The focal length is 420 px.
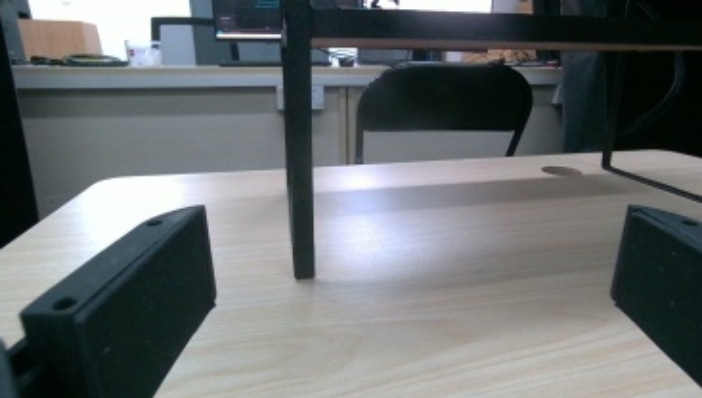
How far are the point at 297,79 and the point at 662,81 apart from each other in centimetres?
156.0

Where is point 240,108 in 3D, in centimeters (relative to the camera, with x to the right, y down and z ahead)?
(-38.7, -31.9, 147.3)

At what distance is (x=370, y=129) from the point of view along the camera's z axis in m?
1.053

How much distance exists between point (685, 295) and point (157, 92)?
155.2 cm

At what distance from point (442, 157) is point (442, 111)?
62.6 cm

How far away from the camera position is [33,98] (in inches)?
52.80

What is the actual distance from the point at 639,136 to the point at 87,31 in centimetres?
340.5

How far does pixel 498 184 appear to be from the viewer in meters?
0.506

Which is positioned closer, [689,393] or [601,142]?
[689,393]

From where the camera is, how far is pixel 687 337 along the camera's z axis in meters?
0.074

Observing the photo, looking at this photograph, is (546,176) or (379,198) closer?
(379,198)

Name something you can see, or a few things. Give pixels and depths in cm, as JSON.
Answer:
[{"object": "chair", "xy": [444, 106], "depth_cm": 103.5}]

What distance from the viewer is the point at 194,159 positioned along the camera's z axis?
148.7 centimetres

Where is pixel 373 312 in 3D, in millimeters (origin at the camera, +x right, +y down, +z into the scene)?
(15, 70, 258)

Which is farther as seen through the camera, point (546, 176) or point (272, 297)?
point (546, 176)

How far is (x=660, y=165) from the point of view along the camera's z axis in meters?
0.588

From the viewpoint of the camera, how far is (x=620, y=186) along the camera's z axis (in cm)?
49.7

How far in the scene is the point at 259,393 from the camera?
19.9 cm
